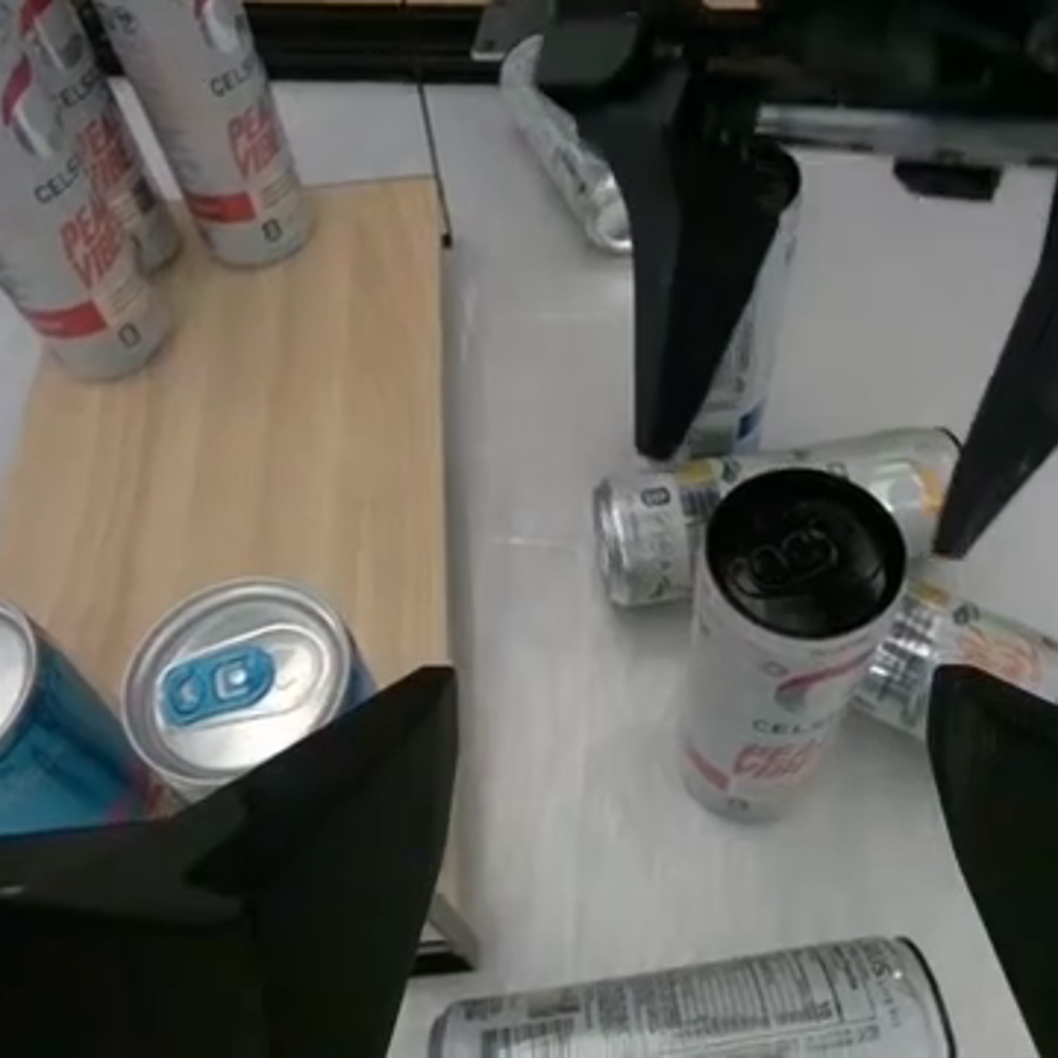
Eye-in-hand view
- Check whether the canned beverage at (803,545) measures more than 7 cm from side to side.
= No.
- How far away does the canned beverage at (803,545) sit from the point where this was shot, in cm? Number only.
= 25.8
